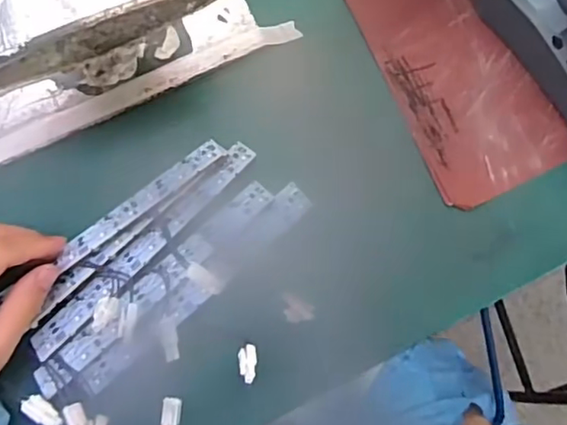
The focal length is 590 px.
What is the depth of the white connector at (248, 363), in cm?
38.4
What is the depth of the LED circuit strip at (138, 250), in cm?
40.1
